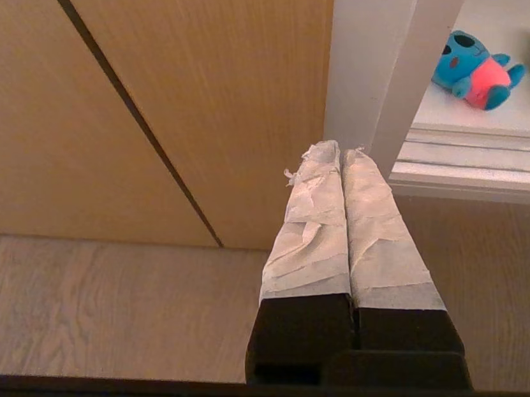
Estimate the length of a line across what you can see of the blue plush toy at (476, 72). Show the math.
True span ≈ 9.0 cm
Opposite edges: (463, 98), (488, 52)
Apparent span = √((488 - 463)² + (98 - 52)²) = 52 px
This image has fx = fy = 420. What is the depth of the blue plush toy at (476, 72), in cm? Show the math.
Depth = focal length × true span / apparent span = 420 × 9.0 / 52 = 72.7 cm
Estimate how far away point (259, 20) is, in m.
0.24
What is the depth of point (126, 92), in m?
0.31
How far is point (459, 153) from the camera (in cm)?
70.9
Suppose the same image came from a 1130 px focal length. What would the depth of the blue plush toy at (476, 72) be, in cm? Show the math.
Depth = focal length × true span / apparent span = 1130 × 9.0 / 52 = 195.6 cm
